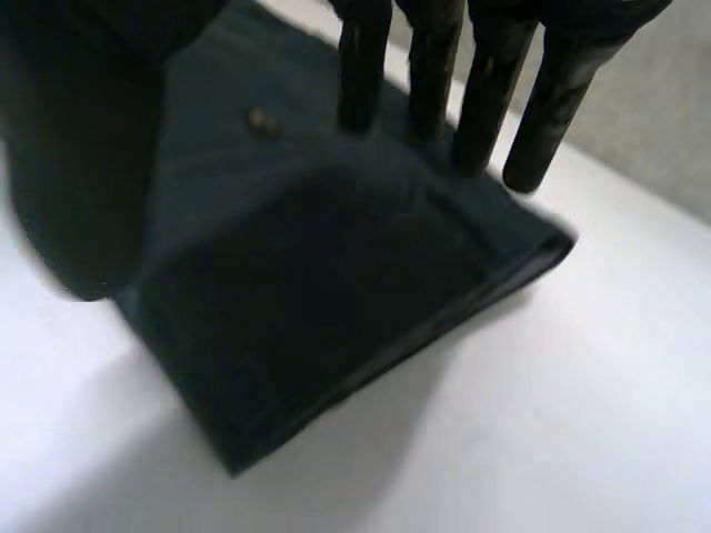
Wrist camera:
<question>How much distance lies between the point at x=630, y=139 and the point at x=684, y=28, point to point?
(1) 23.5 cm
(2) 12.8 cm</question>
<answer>(2) 12.8 cm</answer>
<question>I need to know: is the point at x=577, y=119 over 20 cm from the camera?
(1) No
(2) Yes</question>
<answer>(2) Yes</answer>
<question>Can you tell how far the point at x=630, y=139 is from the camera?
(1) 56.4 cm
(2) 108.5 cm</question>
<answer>(1) 56.4 cm</answer>
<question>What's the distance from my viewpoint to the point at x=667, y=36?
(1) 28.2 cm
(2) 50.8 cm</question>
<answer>(2) 50.8 cm</answer>
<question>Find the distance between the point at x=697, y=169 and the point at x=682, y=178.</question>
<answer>1.7 cm</answer>
